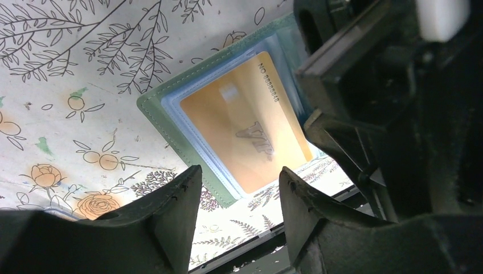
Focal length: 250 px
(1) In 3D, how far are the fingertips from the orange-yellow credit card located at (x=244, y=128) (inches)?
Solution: 1 in
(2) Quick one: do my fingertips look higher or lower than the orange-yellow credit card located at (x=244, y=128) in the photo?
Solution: lower
